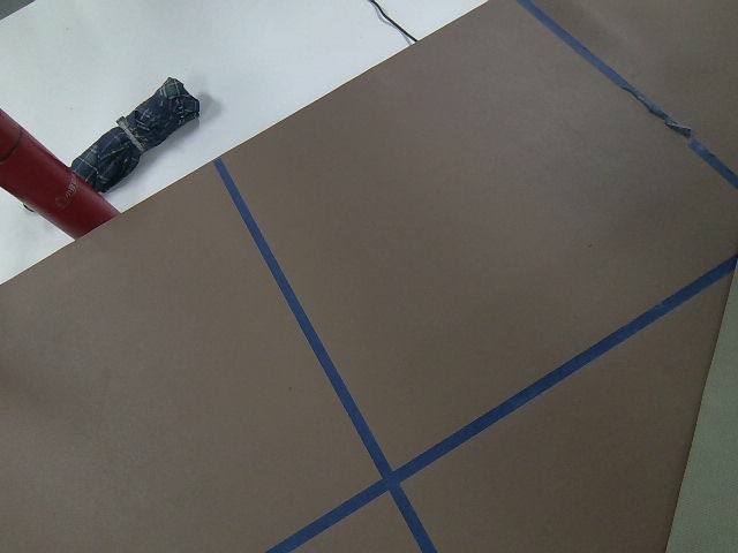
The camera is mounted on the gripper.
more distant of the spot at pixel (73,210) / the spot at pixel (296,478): The spot at pixel (73,210).
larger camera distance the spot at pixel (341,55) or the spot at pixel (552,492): The spot at pixel (341,55).
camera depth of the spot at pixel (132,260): 58 cm.
